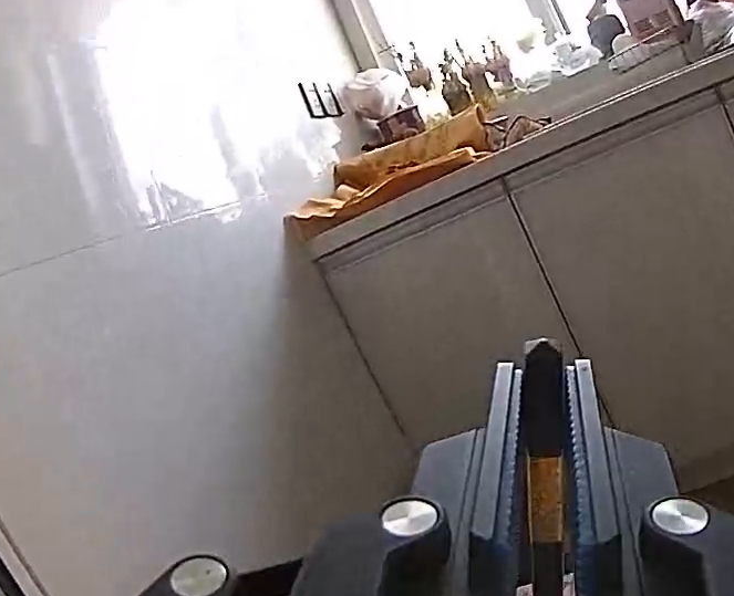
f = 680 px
camera range to the spot at pixel (72, 147) (mm)	848
camera range to the spot at pixel (116, 336) (mm)	826
camera range to the spot at pixel (336, 191) (mm)	1474
camera range to the spot at pixel (536, 186) (mm)	1133
camera range to the spot at pixel (31, 138) (mm)	781
